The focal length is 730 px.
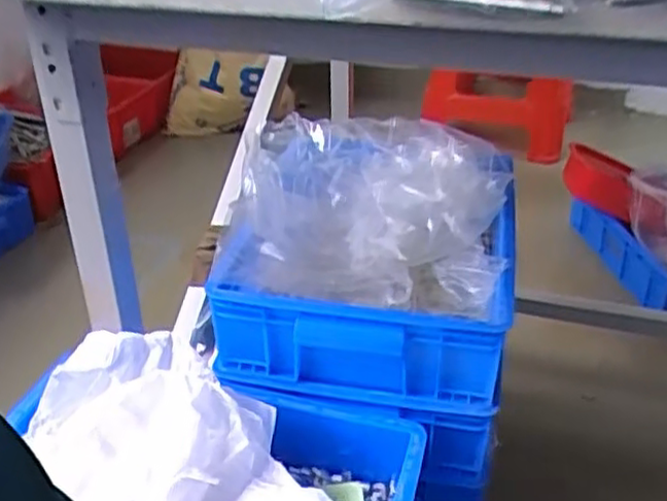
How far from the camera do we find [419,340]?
69.8 centimetres

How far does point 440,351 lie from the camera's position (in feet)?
2.30

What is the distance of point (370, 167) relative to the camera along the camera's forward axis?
37.31 inches

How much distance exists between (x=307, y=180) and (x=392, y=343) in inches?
11.81

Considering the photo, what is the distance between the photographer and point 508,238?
939mm

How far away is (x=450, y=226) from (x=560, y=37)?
19.68 inches

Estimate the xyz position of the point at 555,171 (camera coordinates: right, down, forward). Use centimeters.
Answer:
(56.2, -20.0, 187.2)

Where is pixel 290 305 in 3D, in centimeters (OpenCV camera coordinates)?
(-4.2, 5.4, 70.3)

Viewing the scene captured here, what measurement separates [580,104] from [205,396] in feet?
6.44

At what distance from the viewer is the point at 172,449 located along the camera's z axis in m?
0.61

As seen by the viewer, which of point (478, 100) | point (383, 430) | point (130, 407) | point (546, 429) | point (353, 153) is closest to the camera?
point (130, 407)

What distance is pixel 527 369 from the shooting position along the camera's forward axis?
119.2 centimetres

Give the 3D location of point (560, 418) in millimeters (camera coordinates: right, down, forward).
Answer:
(361, 267, 1175)

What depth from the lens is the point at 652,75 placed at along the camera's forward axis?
0.44 meters

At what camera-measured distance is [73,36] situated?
561 millimetres

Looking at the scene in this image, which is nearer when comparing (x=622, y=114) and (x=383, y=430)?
(x=383, y=430)

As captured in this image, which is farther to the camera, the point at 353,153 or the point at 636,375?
the point at 636,375

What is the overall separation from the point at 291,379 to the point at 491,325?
0.21 metres

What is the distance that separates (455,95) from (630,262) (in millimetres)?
619

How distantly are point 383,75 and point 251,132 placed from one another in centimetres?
137.0

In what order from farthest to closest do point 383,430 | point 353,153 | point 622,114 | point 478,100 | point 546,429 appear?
point 622,114 > point 478,100 > point 546,429 > point 353,153 > point 383,430

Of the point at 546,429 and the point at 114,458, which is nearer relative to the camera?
the point at 114,458

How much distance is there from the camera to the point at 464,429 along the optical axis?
29.39 inches
